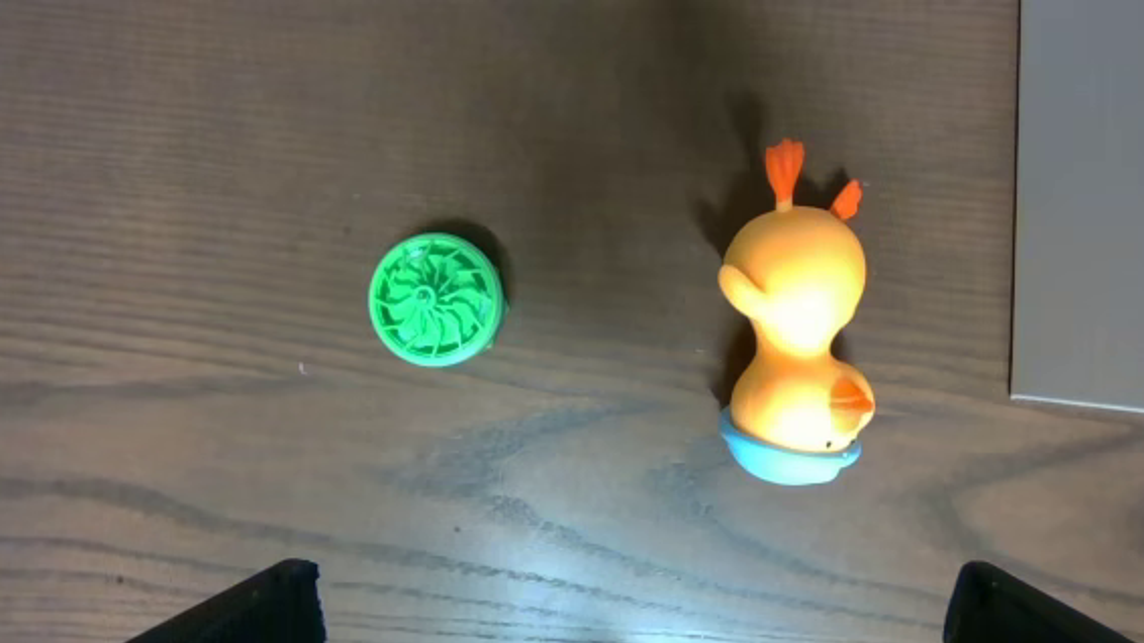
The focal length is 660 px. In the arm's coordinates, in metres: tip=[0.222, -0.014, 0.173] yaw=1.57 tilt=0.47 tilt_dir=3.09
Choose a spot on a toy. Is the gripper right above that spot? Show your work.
Toy: at (793, 273)
Where the gripper would land: (613, 448)
Error right in the image ~ 0.064 m
Error up in the image ~ 0.067 m
Image right, in the arm's axes = (cos(yaw), sin(yaw)) = (cos(1.57), sin(1.57)) = (0.001, 1.000)
Image up, in the arm's axes = (-sin(yaw), cos(yaw)) = (-1.000, 0.001)
Move = error right * image right + error up * image up = 0.064 * (0.001, 1.000) + 0.067 * (-1.000, 0.001) = (-0.067, 0.064) m
New position = tip + move = (0.222, -0.014) + (-0.067, 0.064) = (0.155, 0.050) m
Length of the move = sqrt((-0.067)**2 + 0.064**2) = 0.093 m
Lined up (within 0.02 m)? 0.093 >= 0.02, so no
